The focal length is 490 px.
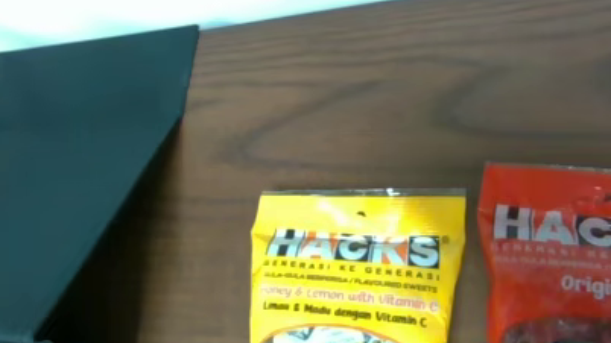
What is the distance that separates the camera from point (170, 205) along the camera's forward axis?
321mm

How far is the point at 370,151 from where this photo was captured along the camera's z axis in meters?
0.299

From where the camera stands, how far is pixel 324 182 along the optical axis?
29.8cm

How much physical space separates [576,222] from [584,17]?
13.9 centimetres

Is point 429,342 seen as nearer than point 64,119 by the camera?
Yes

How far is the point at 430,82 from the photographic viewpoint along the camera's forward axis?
12.08 inches

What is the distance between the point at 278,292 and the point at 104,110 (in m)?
0.215

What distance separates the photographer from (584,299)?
0.676ft

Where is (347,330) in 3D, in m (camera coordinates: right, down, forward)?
(0.020, 0.076, 0.230)

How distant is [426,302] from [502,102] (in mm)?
130

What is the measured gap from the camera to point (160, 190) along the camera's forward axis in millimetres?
329

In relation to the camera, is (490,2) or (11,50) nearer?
(490,2)

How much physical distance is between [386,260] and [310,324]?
1.93 inches

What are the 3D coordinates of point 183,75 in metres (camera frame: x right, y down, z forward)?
(-0.090, -0.070, 0.364)

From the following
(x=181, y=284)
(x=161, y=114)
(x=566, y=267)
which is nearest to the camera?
(x=566, y=267)

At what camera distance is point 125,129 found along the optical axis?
0.355 metres

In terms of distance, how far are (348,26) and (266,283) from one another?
0.616 feet

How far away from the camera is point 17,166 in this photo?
13.59 inches

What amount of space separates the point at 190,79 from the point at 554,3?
24.3 cm

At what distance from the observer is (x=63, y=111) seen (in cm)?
38.3

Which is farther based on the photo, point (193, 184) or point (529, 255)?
point (193, 184)

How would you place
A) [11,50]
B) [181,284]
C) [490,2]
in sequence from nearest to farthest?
[181,284] → [490,2] → [11,50]

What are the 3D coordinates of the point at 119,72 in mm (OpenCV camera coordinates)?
(-145, -77, 384)
